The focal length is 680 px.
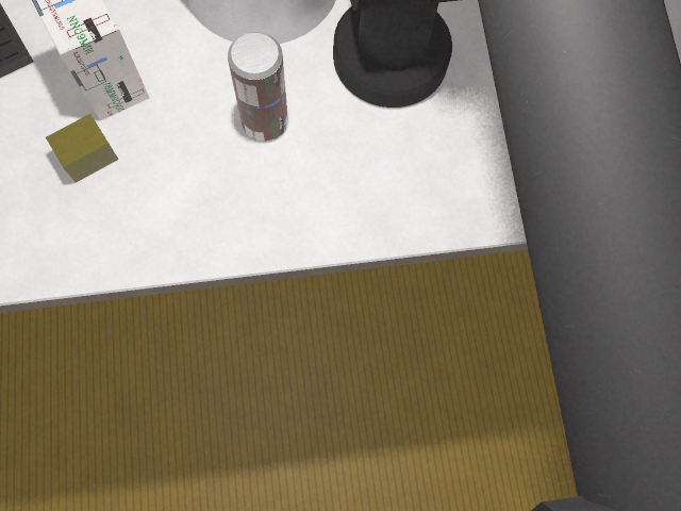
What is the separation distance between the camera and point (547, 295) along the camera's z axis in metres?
0.29

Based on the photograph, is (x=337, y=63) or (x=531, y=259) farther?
(x=337, y=63)

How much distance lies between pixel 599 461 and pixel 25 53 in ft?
2.49

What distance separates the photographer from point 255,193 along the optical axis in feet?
2.46

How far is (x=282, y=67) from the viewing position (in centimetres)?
66.4

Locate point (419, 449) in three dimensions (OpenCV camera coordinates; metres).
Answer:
(0.179, 0.439, 1.538)

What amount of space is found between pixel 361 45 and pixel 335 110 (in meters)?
0.08

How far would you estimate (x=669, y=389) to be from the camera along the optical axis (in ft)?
0.82

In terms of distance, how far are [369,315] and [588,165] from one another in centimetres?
136.9

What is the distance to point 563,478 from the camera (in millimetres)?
1529

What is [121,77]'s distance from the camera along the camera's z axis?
72.5 cm

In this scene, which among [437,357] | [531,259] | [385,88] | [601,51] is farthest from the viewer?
[437,357]

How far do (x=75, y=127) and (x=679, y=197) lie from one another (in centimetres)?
63.0

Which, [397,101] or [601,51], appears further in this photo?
[397,101]

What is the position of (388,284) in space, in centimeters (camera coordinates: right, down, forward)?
(11.8, 7.1, 165.5)

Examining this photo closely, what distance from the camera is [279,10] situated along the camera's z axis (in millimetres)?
750

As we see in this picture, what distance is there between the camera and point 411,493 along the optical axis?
1509 millimetres

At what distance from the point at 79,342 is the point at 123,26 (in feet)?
3.21

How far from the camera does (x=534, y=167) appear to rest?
29.3 cm

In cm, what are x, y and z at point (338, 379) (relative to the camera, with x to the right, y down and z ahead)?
(-0.4, 28.8, 158.1)

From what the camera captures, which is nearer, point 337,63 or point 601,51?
point 601,51

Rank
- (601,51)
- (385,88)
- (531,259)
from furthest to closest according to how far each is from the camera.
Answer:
(385,88)
(531,259)
(601,51)

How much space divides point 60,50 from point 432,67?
39.0cm
